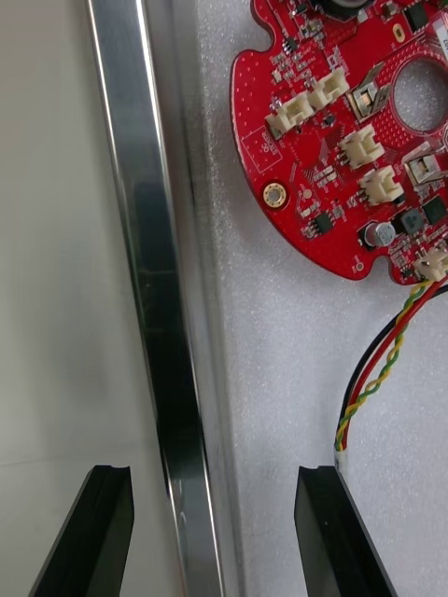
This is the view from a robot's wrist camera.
The circuit board located at (355, 140) appears at a camera distance of 9.2 cm.
As for point (424, 492) and point (413, 208), the farther away is point (424, 492).
The range from the camera to point (339, 261) is 10.0 cm.
As the crow flies, the circuit board located at (355, 140) to point (15, 229) is 9.6 cm.
From the lens, point (140, 360) is about 12.0 cm away.
